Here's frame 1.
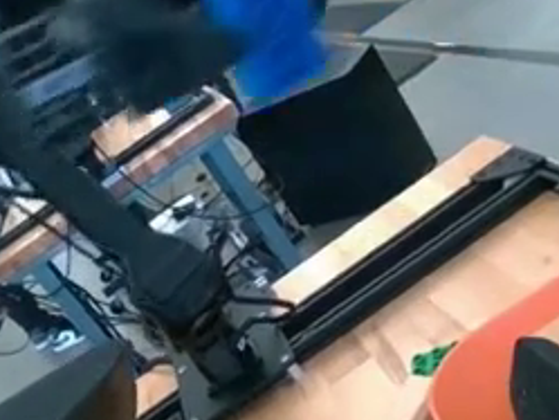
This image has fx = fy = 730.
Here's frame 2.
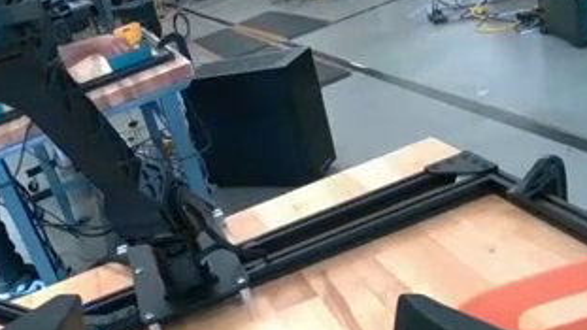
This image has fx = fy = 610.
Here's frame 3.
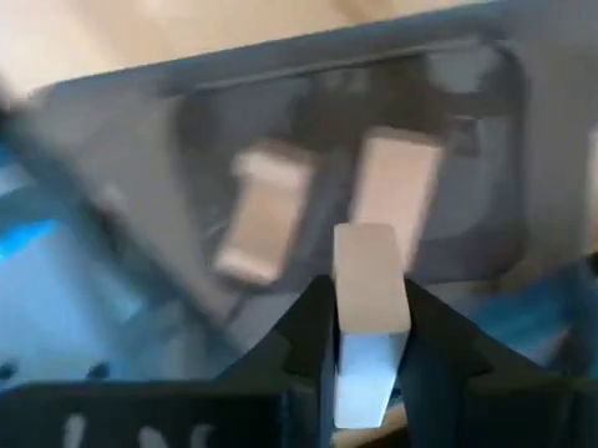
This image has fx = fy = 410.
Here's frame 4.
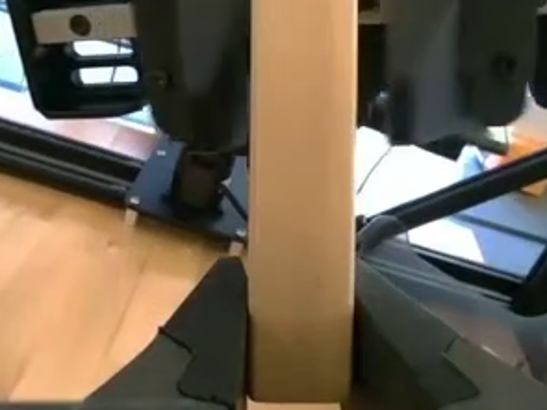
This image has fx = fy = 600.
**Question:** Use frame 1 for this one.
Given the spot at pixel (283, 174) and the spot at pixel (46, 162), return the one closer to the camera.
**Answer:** The spot at pixel (46, 162).

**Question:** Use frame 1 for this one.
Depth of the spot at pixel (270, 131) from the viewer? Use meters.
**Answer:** 2.65 m.

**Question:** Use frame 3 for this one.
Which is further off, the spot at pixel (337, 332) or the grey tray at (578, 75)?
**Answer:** The grey tray at (578, 75).

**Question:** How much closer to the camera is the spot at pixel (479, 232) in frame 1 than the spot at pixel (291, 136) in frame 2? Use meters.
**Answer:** 1.86 m.

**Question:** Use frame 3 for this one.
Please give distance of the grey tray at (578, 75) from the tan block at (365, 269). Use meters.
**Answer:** 0.16 m.

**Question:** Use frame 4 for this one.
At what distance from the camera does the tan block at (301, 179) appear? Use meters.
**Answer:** 0.09 m.

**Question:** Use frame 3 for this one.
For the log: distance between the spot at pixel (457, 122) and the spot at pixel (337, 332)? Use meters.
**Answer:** 0.15 m.

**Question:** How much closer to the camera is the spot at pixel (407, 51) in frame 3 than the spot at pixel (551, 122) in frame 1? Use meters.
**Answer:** 2.41 m.

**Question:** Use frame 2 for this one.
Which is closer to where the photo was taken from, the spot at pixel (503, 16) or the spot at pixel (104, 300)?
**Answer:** The spot at pixel (104, 300).

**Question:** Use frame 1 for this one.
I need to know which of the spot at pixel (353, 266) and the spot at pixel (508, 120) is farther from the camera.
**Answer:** The spot at pixel (508, 120).

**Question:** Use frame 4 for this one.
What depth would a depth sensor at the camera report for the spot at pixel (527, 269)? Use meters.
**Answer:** 0.68 m.

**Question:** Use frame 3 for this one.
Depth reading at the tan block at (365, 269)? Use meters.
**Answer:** 0.09 m.

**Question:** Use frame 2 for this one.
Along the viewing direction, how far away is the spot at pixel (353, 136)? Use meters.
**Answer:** 3.06 m.

